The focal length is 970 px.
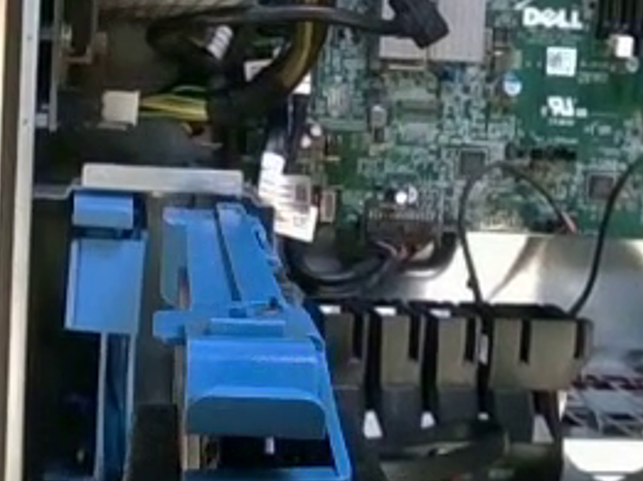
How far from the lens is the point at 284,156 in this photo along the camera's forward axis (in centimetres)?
36.0

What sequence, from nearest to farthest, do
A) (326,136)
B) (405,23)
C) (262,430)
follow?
(262,430)
(405,23)
(326,136)

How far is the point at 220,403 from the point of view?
118 millimetres

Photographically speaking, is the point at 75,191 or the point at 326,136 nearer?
the point at 75,191

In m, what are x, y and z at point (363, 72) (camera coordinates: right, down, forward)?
(0.017, -0.072, 0.417)

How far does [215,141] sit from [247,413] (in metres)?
0.279

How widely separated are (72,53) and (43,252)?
6.1cm

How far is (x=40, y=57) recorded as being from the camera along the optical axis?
264mm

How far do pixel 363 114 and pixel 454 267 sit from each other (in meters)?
0.082

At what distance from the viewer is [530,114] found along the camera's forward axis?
1.433ft

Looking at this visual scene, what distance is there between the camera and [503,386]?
0.369 meters

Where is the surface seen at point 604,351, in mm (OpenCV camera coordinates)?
(128, 50, 475)

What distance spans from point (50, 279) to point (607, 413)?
237mm

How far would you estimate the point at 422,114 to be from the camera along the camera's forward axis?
1.397 feet

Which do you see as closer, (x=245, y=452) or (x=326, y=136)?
(x=245, y=452)

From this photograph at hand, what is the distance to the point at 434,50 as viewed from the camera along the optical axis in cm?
40.9

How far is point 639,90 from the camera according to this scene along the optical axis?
0.446 metres

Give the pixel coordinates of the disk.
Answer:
(259, 464)
